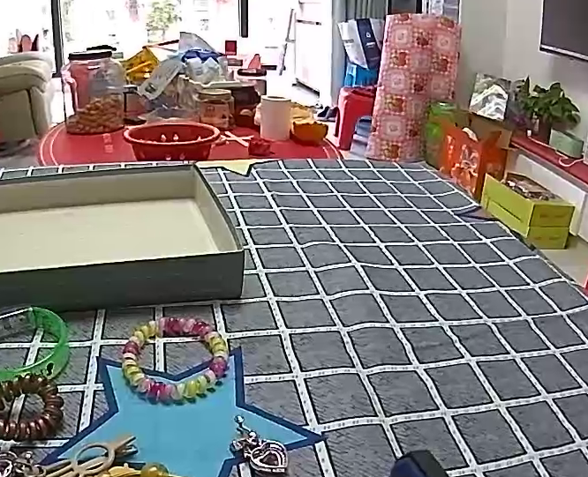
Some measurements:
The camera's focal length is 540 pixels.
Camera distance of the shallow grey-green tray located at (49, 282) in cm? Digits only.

33

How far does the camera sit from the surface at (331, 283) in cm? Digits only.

41

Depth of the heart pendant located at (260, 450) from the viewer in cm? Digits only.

25

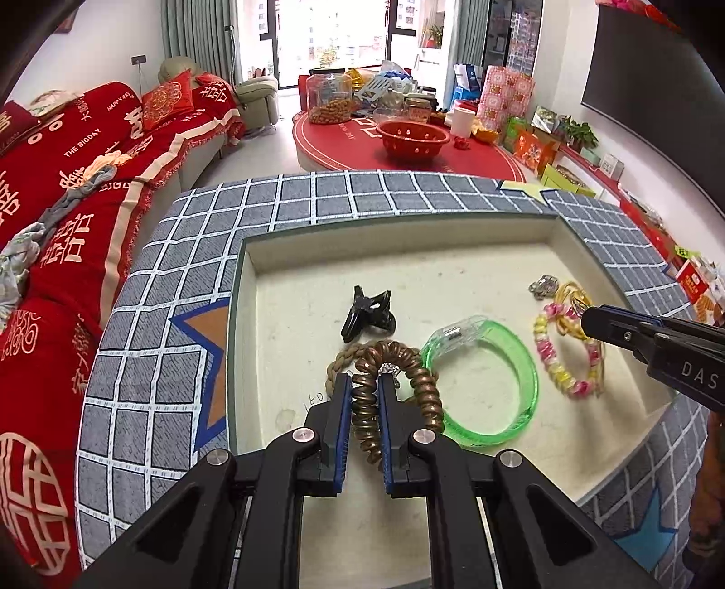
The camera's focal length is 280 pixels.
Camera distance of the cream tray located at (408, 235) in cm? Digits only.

21

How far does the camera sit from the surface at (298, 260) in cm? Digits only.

20

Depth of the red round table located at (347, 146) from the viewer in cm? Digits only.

66

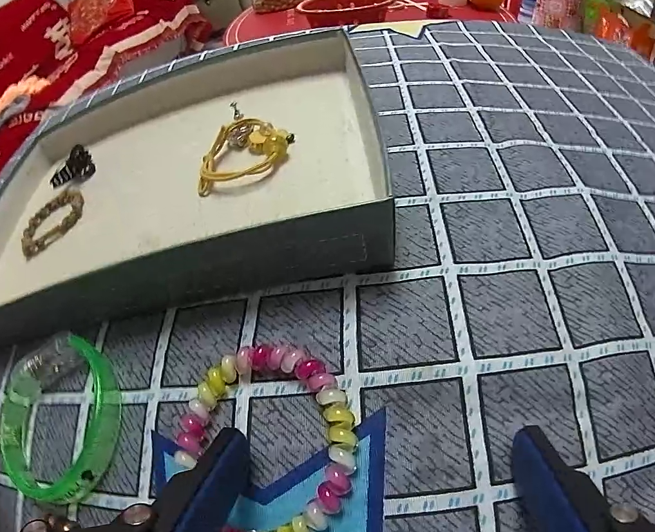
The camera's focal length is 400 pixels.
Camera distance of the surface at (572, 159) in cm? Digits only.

19

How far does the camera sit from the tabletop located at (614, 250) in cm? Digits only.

14

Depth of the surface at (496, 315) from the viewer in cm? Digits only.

14

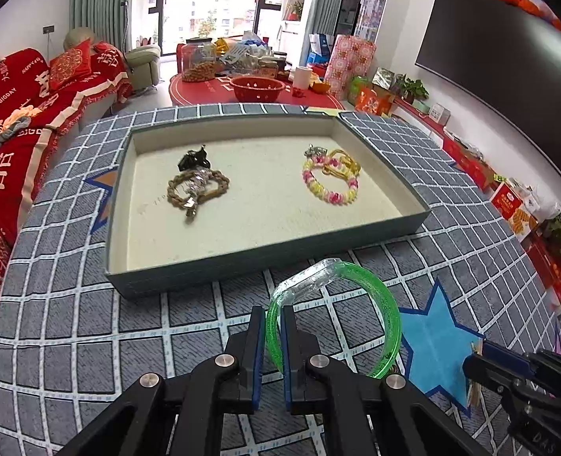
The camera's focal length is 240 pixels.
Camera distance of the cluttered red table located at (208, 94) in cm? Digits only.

77

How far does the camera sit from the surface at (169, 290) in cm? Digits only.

16

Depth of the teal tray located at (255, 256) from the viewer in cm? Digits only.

16

